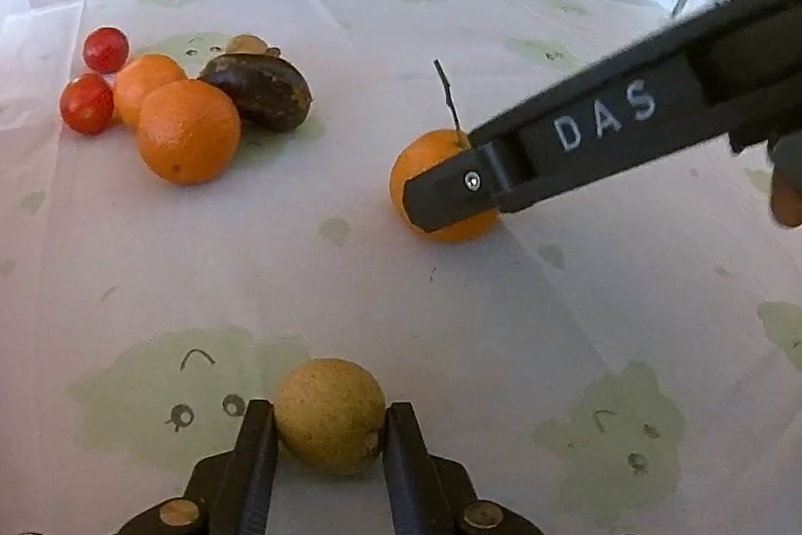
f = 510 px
(1) Looking through the camera, which side of the red tomato at pixel x=84, y=102 does the small tan round fruit at pixel x=328, y=405 not sit on, right or left?
Solution: left
(2) If the robot kept only the left half of the image, would the red tomato at pixel x=84, y=102 still be visible?
Solution: yes
(3) For the quickest grab of the dark wrinkled fruit at pixel x=269, y=91, should the gripper parked at the right or left edge of the picture be used?
Solution: left
(4) Cropping slivers off the image's upper edge, which object is lost sooner, the dark wrinkled fruit at pixel x=269, y=91 or the small tan round fruit at pixel x=328, y=405?
Solution: the dark wrinkled fruit
